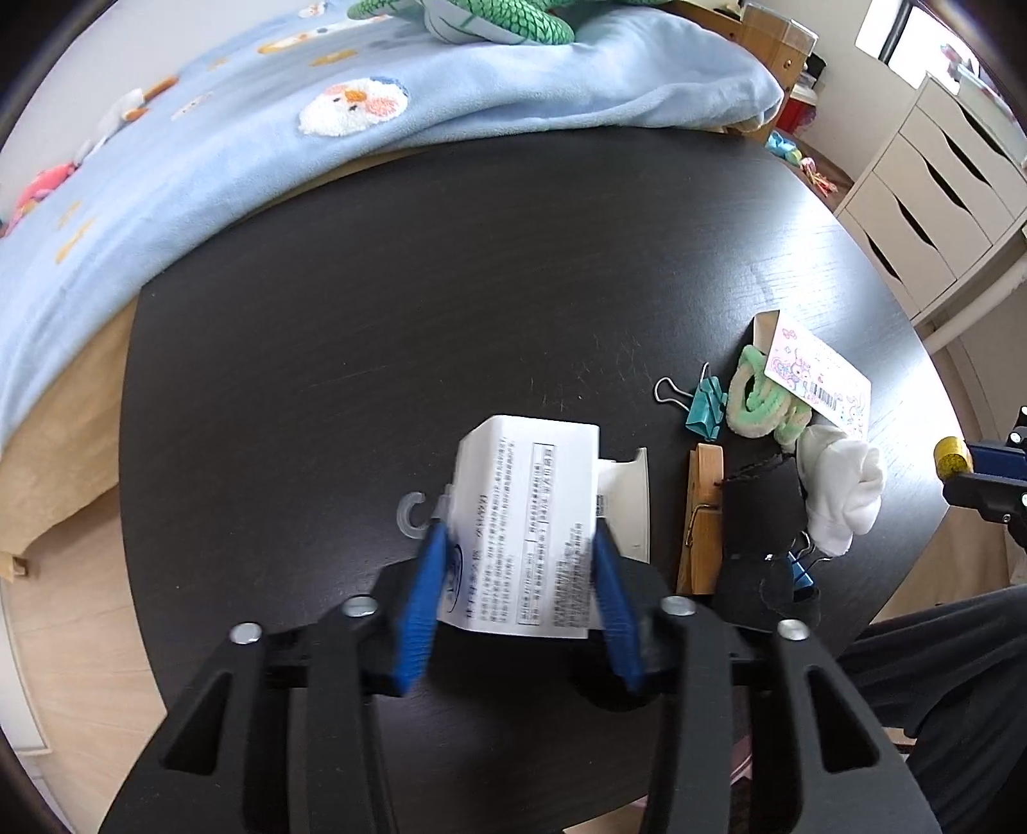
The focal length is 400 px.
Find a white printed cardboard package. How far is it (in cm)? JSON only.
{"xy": [526, 482], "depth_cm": 11.5}
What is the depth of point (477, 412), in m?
0.161
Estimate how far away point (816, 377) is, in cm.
13.5
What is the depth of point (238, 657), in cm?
5.5
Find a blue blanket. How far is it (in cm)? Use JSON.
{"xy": [255, 151], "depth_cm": 18.1}
